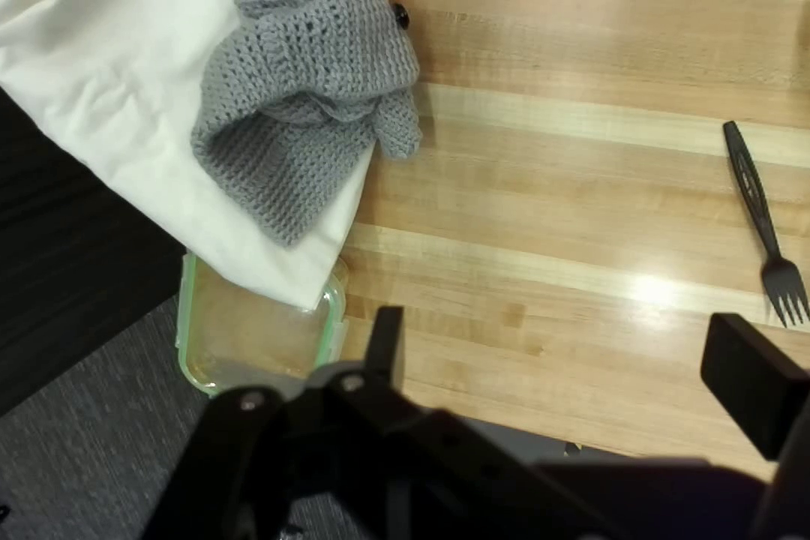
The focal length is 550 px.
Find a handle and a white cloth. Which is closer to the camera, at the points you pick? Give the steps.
Handle: pixel (741, 160), depth: about 40.2 cm
White cloth: pixel (94, 61), depth: about 34.5 cm
Depths: 34.5 < 40.2
Closer to the camera: white cloth
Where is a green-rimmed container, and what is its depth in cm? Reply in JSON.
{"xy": [254, 340], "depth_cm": 53.2}
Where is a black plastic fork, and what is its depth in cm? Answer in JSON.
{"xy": [784, 287], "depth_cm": 43.2}
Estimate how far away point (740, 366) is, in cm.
14.2
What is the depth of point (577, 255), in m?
0.472
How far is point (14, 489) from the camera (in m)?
3.079
